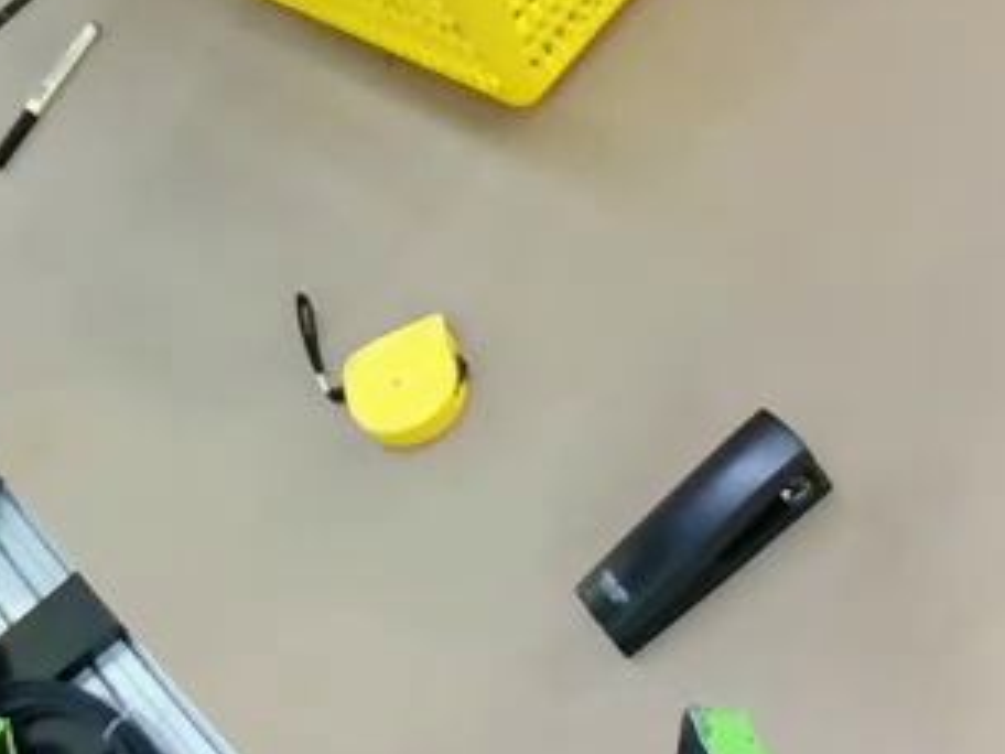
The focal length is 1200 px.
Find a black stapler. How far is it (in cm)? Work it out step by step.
Location: (762, 477)
Edge pixels: (597, 617), (804, 443)
Apparent size = √((804 − 597)² + (617 − 443)²) = 270 px
Physical size ≈ 11.2 cm
Distance = focal length × physical size / apparent size = 1200 × 11.2 / 270 = 49.8 cm
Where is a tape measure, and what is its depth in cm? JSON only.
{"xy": [401, 385], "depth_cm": 59.3}
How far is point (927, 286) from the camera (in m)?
0.520
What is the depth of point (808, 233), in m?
0.562
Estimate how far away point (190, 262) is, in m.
0.730
